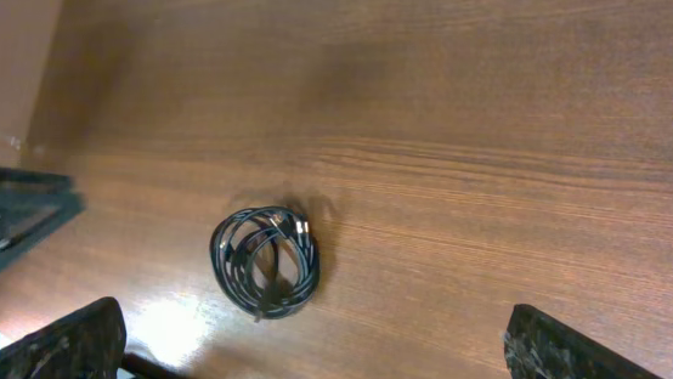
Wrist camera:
the spot at pixel <597, 264> vs the spot at pixel <293, 311> nearer	The spot at pixel <597, 264>.
the spot at pixel <100, 324> vs the spot at pixel <300, 94> nearer	The spot at pixel <100, 324>.
the spot at pixel <288, 220> vs the spot at pixel <135, 367> nearer	The spot at pixel <288, 220>.
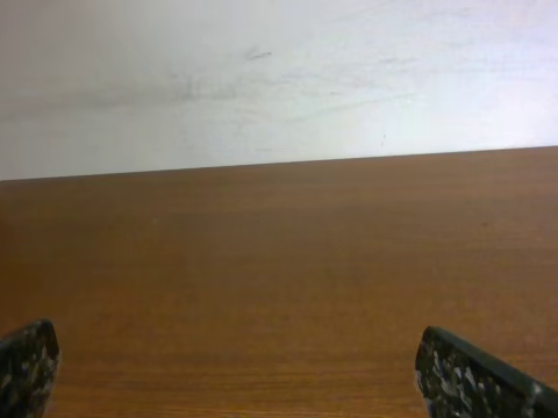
the spot at pixel <321, 59> vs the spot at pixel <290, 274> nearer	The spot at pixel <290, 274>.
the spot at pixel <455, 393> vs the spot at pixel <157, 38> nearer	The spot at pixel <455, 393>.
the spot at pixel <300, 398> vs the spot at pixel <305, 34> nearer	The spot at pixel <300, 398>.
